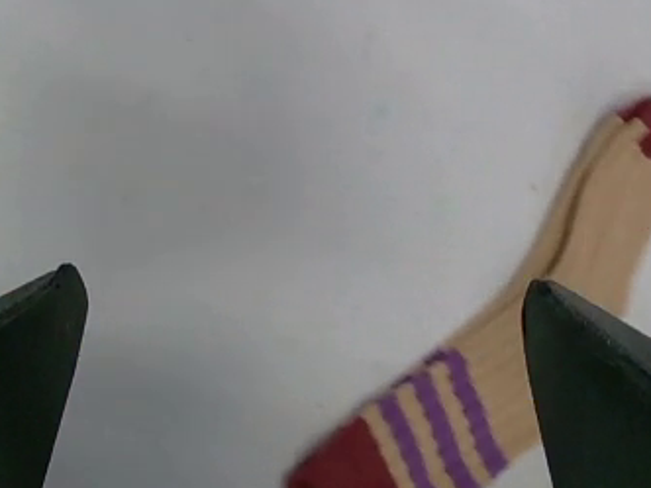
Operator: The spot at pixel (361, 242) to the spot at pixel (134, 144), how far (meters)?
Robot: about 0.115 meters
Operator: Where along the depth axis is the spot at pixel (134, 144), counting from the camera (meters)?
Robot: about 0.305 meters
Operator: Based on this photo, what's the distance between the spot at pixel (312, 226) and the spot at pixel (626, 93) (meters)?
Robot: about 0.221 meters
